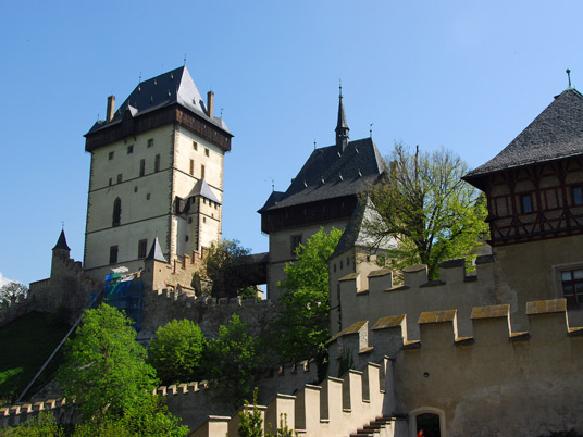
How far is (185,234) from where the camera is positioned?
53.6 metres

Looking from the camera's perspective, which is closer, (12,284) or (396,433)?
(396,433)

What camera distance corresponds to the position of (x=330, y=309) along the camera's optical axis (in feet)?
100

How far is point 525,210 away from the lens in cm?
2024

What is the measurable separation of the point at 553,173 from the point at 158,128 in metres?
41.4

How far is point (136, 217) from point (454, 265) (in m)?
38.3

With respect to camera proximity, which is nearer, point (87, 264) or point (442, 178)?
point (442, 178)

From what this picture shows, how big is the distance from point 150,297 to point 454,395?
29.3m

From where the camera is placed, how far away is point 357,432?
1491 cm

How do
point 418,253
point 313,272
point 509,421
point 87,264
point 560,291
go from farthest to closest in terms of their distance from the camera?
point 87,264 → point 313,272 → point 418,253 → point 560,291 → point 509,421

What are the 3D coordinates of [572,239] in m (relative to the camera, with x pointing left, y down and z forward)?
(-7.51, 0.57, 19.43)

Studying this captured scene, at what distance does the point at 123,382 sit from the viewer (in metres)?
29.5

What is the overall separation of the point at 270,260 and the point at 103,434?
967 inches

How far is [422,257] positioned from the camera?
27500 mm

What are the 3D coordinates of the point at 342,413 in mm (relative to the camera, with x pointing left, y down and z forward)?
(-1019, 3938, 14603)

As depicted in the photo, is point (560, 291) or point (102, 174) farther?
point (102, 174)

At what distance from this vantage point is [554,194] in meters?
19.9

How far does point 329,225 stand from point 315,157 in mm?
7362

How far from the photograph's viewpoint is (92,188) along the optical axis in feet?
194

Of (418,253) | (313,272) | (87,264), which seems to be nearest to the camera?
(418,253)

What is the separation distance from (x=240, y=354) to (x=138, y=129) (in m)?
31.5

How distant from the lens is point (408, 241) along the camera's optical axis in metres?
29.3

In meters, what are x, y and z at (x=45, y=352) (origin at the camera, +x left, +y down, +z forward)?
(14.87, 8.11, 43.44)
